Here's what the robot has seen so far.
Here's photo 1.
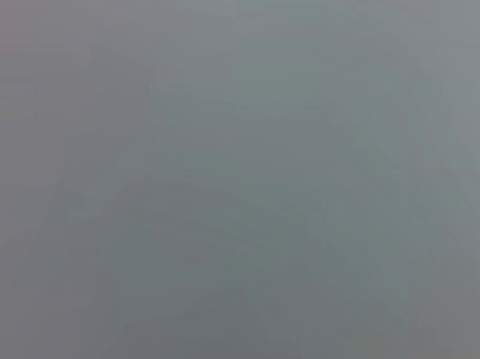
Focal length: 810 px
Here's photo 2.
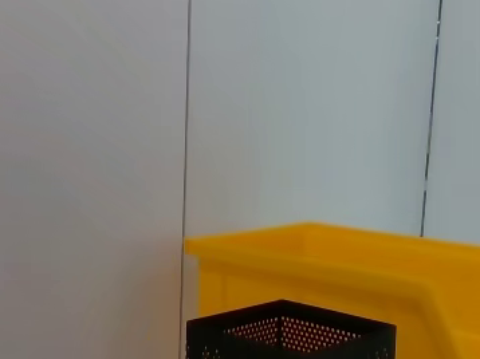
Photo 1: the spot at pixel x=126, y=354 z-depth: 0.387 m
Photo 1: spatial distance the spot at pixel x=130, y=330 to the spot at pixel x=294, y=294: 0.109 m
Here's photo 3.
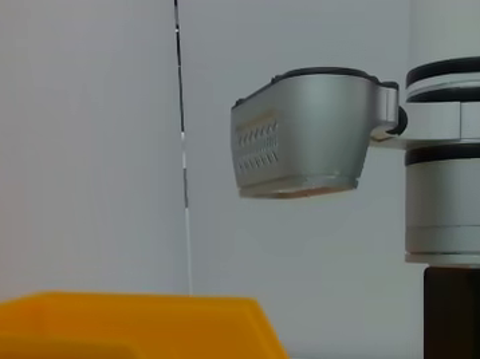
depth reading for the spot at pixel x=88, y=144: 0.749 m
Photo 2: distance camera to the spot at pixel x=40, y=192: 0.497 m
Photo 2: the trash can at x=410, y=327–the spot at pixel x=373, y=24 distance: 0.422 m
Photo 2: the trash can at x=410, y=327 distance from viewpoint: 0.436 m
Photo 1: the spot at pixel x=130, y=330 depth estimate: 0.390 m
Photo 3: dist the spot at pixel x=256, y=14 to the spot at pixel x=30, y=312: 0.425 m
